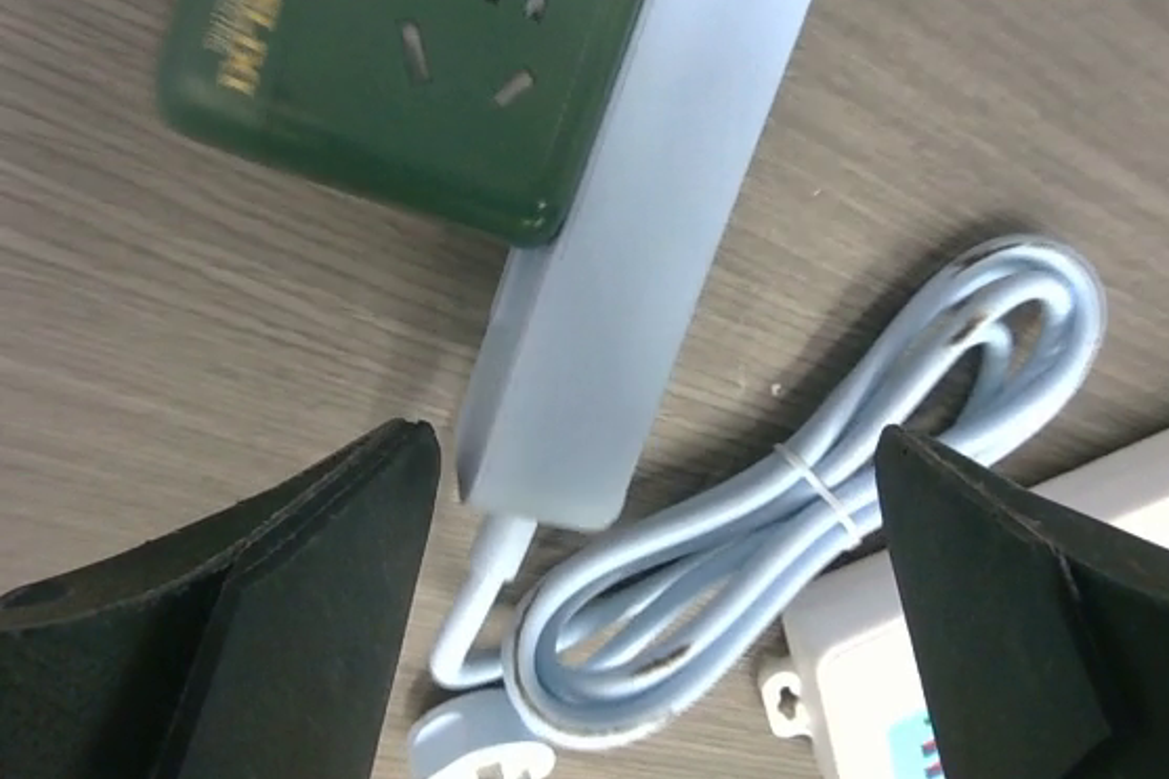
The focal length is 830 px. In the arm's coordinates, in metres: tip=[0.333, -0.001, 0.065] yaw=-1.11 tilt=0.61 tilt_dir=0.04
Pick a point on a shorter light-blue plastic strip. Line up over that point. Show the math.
Shorter light-blue plastic strip: at (662, 192)
Spot straight below the gripper: (655, 443)
Gap right in the picture ≈ 0.000 m
Gap up in the picture ≈ 0.046 m
Picture right, in the arm's axes = (cos(yaw), sin(yaw)) = (cos(-1.11), sin(-1.11)) = (0.445, -0.896)
Picture up, in the arm's axes = (-sin(yaw), cos(yaw)) = (0.896, 0.445)
Move = gap right × picture right + gap up × picture up = 0.000 × (0.445, -0.896) + 0.046 × (0.896, 0.445) = (0.041, 0.020) m
Goal = tip + move = (0.333, -0.001) + (0.041, 0.020) = (0.374, 0.019) m
Distance to move = √(0.041² + 0.020²) = 0.046 m
Lined up to begin with (within 0.02 m)? 0.046 ≥ 0.02, so no
